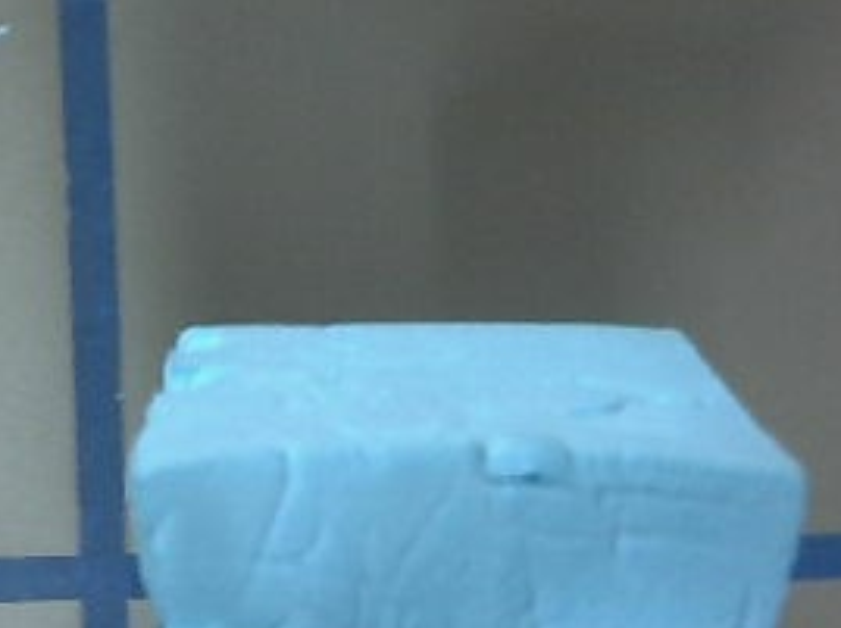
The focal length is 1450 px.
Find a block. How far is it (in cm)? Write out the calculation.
Location: (467, 570)
Edge pixels: (161, 620), (773, 620)
Apparent span = 773 − 161 = 612 px
Actual span ≈ 5.6 cm
Depth = focal length × actual span ÷ apparent span = 1450 × 5.6 ÷ 612 = 13.3 cm
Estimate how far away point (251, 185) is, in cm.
30.1
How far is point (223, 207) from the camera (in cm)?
30.2
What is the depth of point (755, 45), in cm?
29.3
